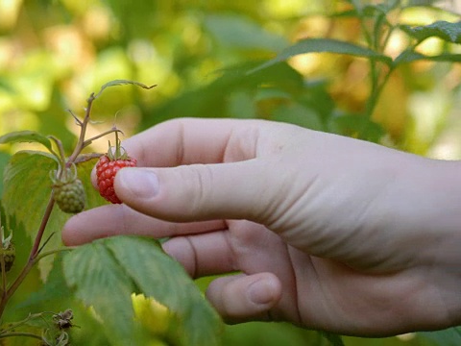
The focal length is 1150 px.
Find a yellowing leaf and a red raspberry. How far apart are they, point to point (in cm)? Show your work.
Yellowing leaf: pixel (37, 196), depth ≈ 45.7 cm
Red raspberry: pixel (109, 174), depth ≈ 45.4 cm
Gap across the image ≈ 3.0 cm
Depth gap = 45.7 − 45.4 = 0.3 cm
Distance = √(gap across the image² + depth gap²) = √(3.0² + 0.3²) = 3.0 cm
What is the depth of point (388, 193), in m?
0.475
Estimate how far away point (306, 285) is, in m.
0.532
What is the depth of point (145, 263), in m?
0.403
